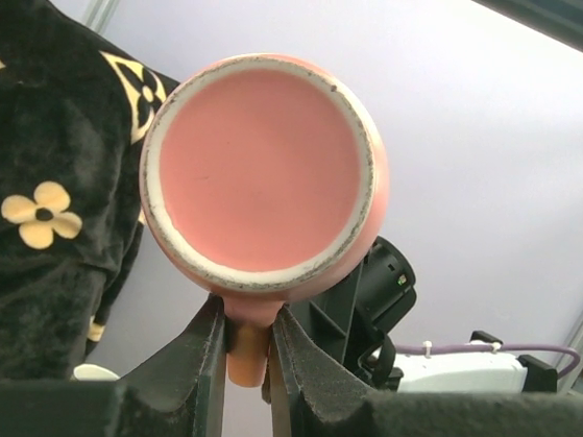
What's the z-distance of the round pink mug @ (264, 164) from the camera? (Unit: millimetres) 105 millimeters
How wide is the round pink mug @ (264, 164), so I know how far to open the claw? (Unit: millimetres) 57 millimeters
